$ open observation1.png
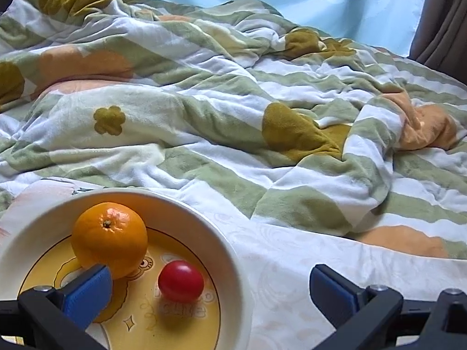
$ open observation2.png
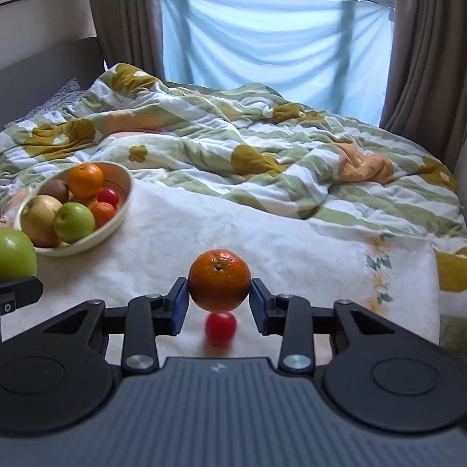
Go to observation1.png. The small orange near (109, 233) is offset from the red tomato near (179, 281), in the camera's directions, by 2 inches to the left, 1 inch up and 0 inches back.
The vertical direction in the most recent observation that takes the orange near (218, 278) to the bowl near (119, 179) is up.
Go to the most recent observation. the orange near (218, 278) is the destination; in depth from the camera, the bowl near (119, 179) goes closer
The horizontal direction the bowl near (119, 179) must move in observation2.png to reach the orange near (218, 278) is right.
